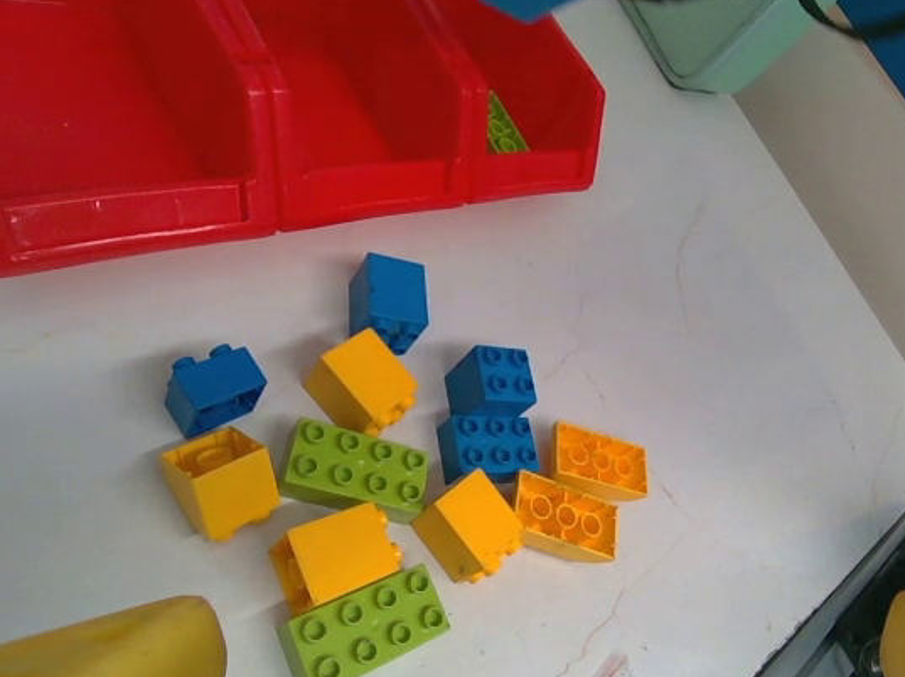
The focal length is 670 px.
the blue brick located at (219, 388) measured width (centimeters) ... 4
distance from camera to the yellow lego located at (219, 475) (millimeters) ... 255
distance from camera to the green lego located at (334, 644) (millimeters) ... 259
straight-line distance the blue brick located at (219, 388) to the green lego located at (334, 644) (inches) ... 4
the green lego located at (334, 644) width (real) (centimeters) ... 3
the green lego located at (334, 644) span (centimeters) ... 6
